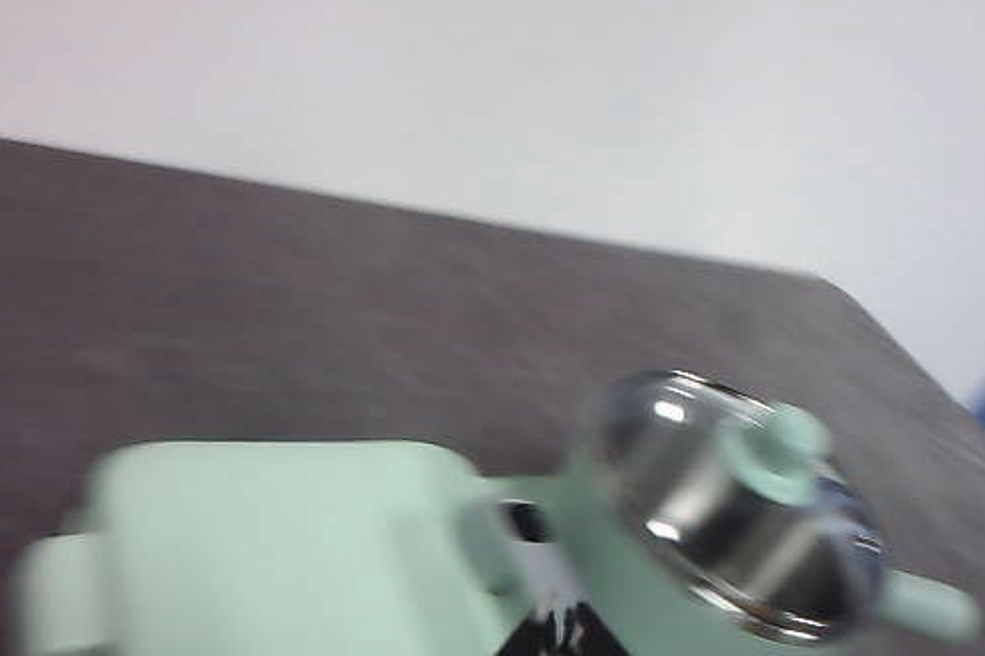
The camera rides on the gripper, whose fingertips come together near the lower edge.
### I need to center on the lid. Shift left or right?
A) left B) right
B

### Question for the scene: gripper goes 40 cm ahead in its facing direction — is the lid still beyond it?
A) Yes B) No
B

